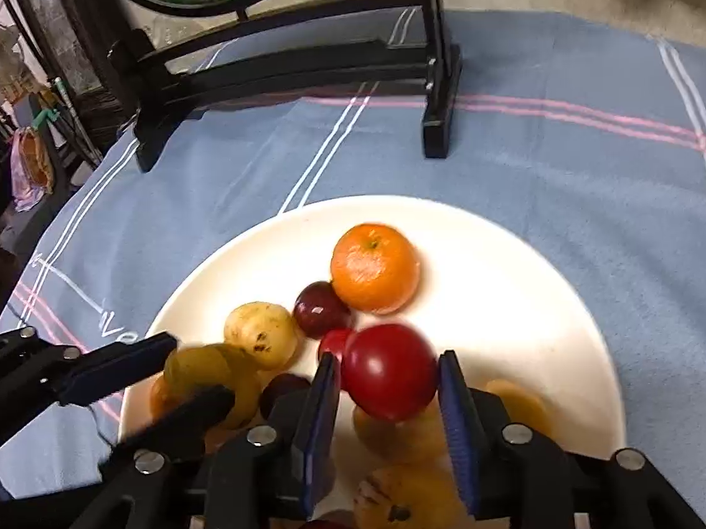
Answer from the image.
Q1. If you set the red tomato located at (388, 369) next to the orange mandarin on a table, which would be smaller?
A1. The red tomato.

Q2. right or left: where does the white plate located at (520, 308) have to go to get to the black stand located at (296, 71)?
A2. Left.

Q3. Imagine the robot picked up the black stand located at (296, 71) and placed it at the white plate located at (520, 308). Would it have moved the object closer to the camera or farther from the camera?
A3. Closer.

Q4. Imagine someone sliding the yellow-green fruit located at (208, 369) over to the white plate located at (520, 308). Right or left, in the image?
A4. Right.

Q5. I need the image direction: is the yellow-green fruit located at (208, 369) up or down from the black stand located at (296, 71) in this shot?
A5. Down.

